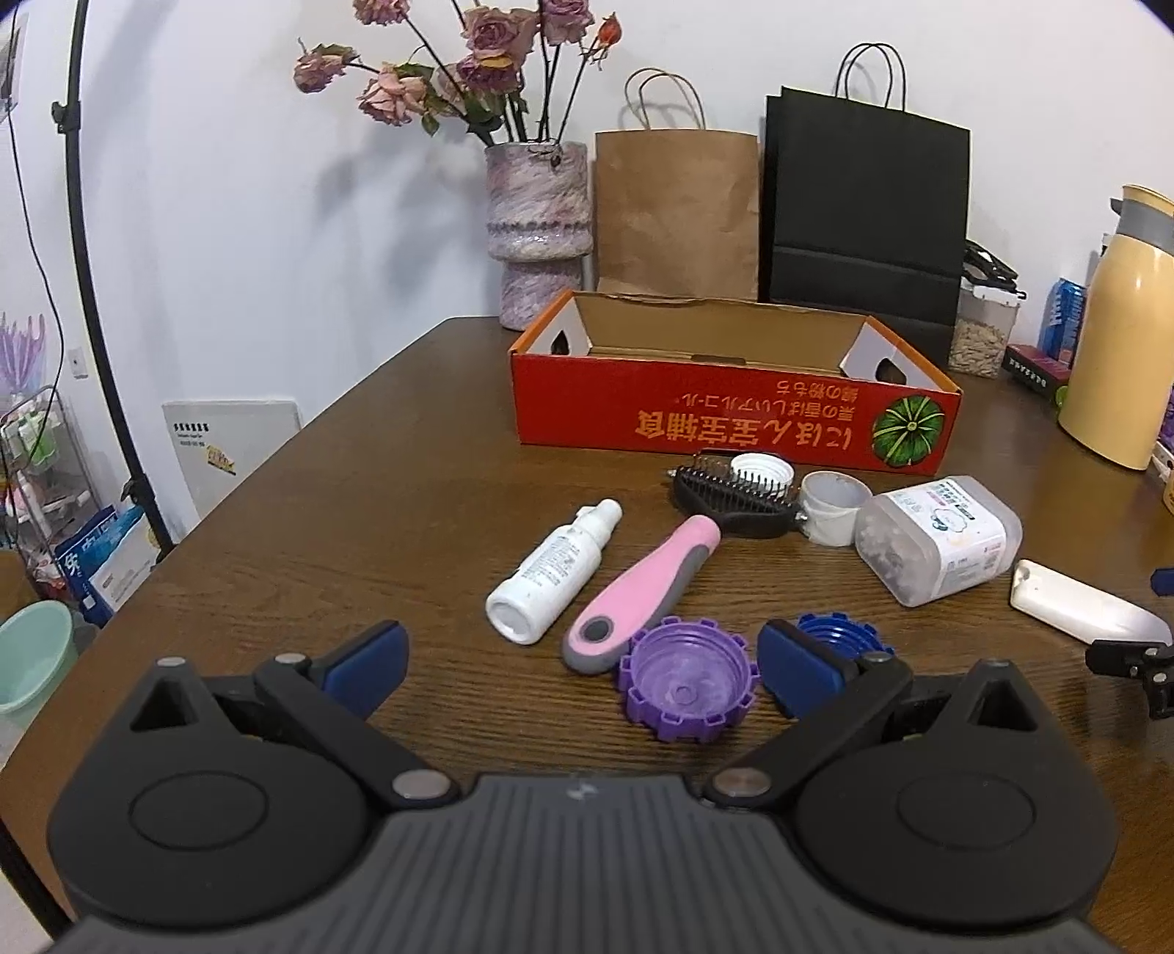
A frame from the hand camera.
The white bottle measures 27 millimetres across.
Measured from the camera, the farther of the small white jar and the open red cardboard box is the open red cardboard box.
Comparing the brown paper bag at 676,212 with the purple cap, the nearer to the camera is the purple cap.
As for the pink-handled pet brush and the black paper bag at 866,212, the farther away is the black paper bag.
